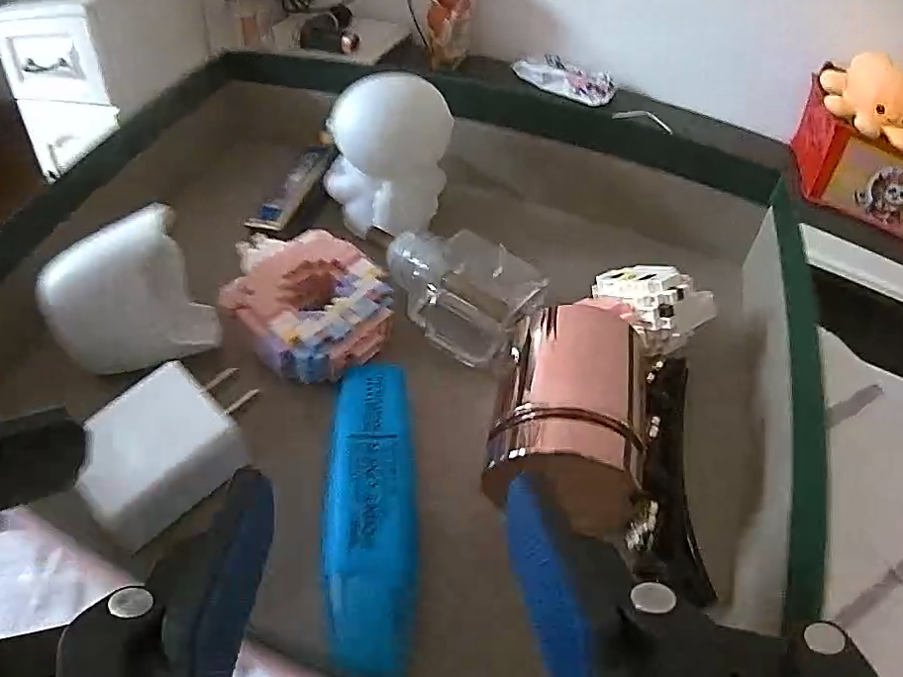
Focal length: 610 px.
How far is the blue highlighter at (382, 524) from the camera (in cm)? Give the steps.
Actual size ≈ 2.6 cm
Edges: (323, 524), (416, 524)
Size in the image = 416 - 323 = 93 px
Distance from the camera = focal length × actual size / size in the image = 610 × 2.6 / 93 = 17.1 cm
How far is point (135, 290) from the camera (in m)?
0.185
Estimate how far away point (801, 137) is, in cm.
89.4
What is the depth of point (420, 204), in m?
0.246
